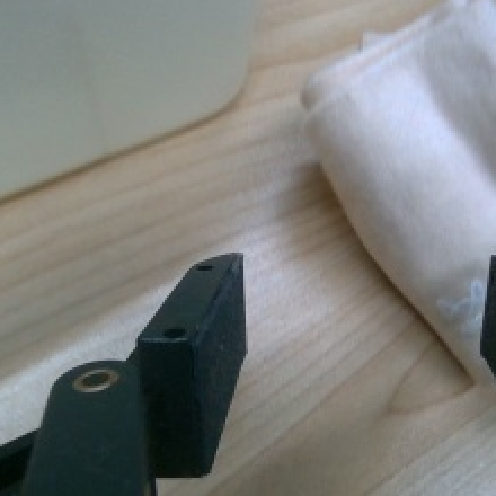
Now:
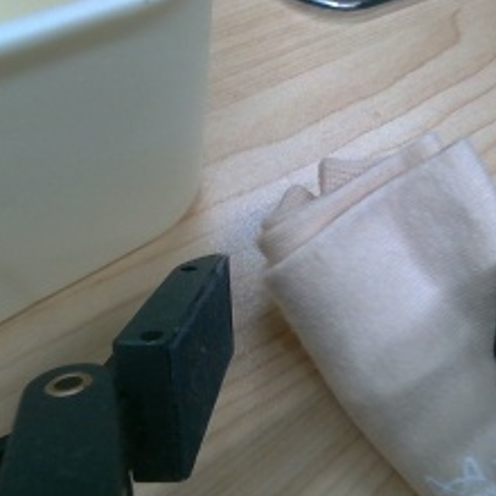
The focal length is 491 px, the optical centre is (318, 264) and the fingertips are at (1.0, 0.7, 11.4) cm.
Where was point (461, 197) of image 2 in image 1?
[481, 45]
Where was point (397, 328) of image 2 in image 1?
[418, 165]
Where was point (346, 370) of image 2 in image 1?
[370, 205]
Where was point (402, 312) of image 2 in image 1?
[424, 151]
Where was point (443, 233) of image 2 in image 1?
[465, 81]
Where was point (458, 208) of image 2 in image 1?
[479, 56]
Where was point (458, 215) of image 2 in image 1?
[479, 62]
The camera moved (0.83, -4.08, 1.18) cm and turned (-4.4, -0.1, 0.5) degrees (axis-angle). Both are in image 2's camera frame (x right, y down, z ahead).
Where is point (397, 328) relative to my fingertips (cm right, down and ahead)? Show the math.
Same point in image 1: (418, 165)
Lens distortion: small
With the camera's turn undone = (418, 165) rotated by (4.4, 0.1, -0.5) degrees = (420, 124)
Disparity in y = 124 − 328 = -204 px
Pixels from centre = 124 − 264 = -140 px
Depth = (focal length × move down − pixels from centre × move ahead) ÷ disparity = (491 × (-4.08) − (-140) × 1.18) ÷ (-204) = (-2003.28 − (-165.2)) ÷ (-204) = -1838.08 ÷ (-204) = 9.0 cm
Right of the camera = (x − centre x) × depth ÷ focal length = (397 − 318) × 9.0 ÷ 491 = 1.4 cm
Down from the camera = (y − centre y) × depth ÷ focal length = (328 − 264) × 9.0 ÷ 491 = 1.2 cm
From the fingertips = (right, down, depth) − fingertips = (1.4, 1.2, 9.0) − (1.0, 0.7, 11.4) = (0.4, 0.5, -2.4) cm
Between the fingers? yes
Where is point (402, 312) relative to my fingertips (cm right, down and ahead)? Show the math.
Same point in image 1: (424, 151)
Lens distortion: small
With the camera's turn undone = (424, 151) rotated by (4.4, 0.1, -0.5) degrees = (426, 109)
Disparity in y = 109 − 312 = -203 px
Pixels from centre = 109 − 264 = -155 px
Depth = (focal length × move down − pixels from centre × move ahead) ÷ disparity = (491 × (-4.08) − (-155) × 1.18) ÷ (-203) = (-2003.28 − (-182.9)) ÷ (-203) = -1820.38 ÷ (-203) = 9.0 cm
Right of the camera = (x − centre x) × depth ÷ focal length = (402 − 318) × 9.0 ÷ 491 = 1.5 cm
Down from the camera = (y − centre y) × depth ÷ focal length = (312 − 264) × 9.0 ÷ 491 = 0.9 cm
From the fingertips = (right, down, depth) − fingertips = (1.5, 0.9, 9.0) − (1.0, 0.7, 11.4) = (0.5, 0.2, -2.4) cm
Between the fingers? yes
